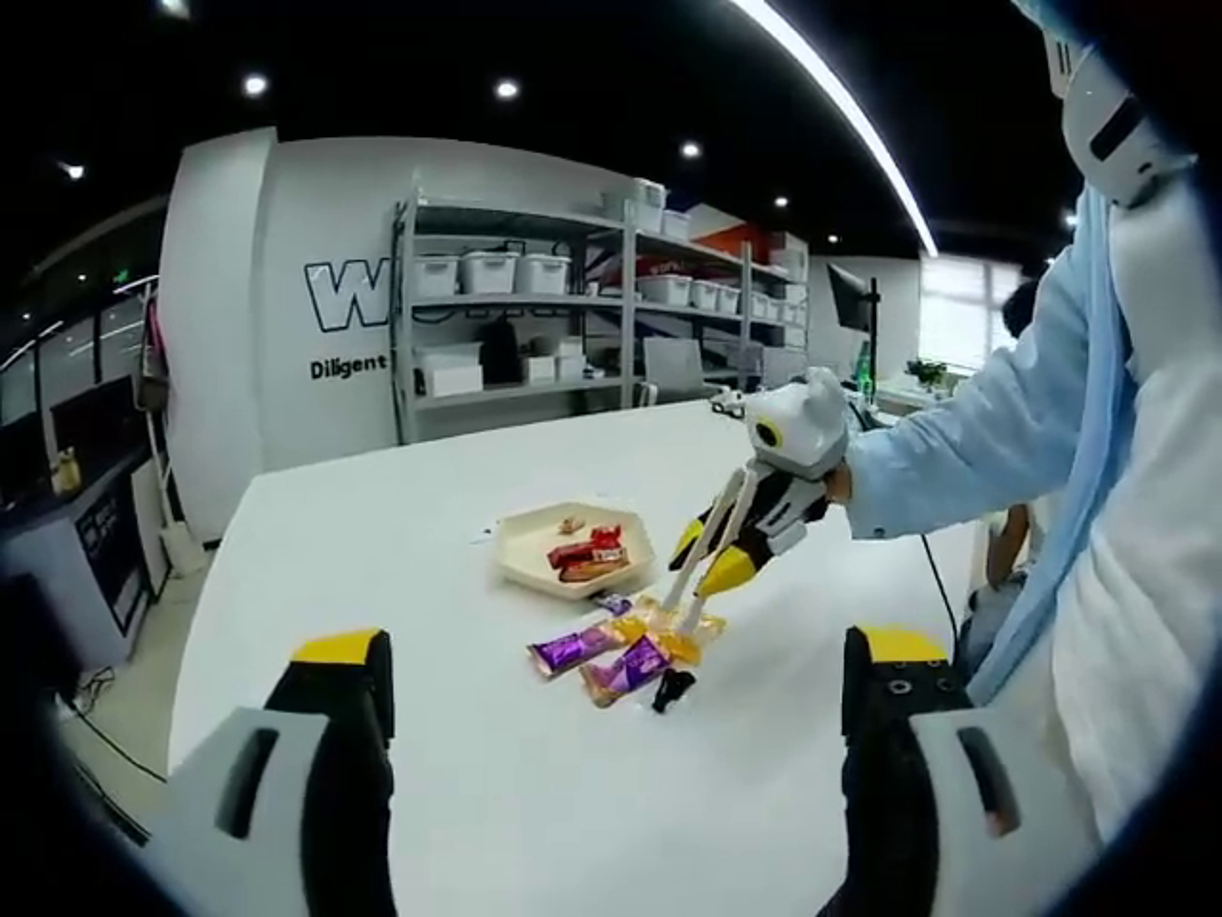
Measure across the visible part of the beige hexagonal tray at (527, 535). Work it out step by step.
Physical size ≈ 20.3 cm
Opposite edges: (497, 551), (652, 551)
Size in pixels = 652 − 497 = 155 px
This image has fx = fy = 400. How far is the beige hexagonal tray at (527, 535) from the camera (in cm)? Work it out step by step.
Depth = focal length × physical size ÷ size in pixels = 400 × 20.3 ÷ 155 = 52.4 cm
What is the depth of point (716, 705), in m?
0.290
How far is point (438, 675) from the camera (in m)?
0.306
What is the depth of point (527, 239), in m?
2.738
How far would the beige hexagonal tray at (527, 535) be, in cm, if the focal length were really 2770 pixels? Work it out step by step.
Depth = focal length × physical size ÷ size in pixels = 2770 × 20.3 ÷ 155 = 362.8 cm
